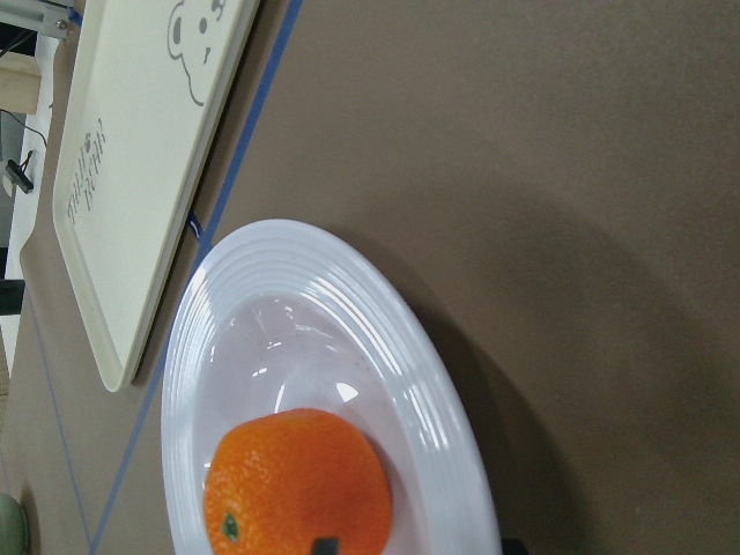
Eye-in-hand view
Input: Can you tell if pixel [157, 454] is more than 600 millimeters away from the camera?
Output: no
Input: What's the distance between pixel [545, 406] and pixel [157, 454]? Roughly is fine.
Output: Looks like 323 millimeters.
Input: How far do you reckon pixel [236, 264] is from pixel [562, 430]? Roughly is fine.
Output: It comes to 143 millimeters.
Input: how far is it pixel [221, 363] to pixel [489, 86]
Roughly is fine.
Output: roughly 170 millimeters
Input: What's the depth to pixel [437, 187]? Roughly is fine.
Output: Roughly 192 millimeters.
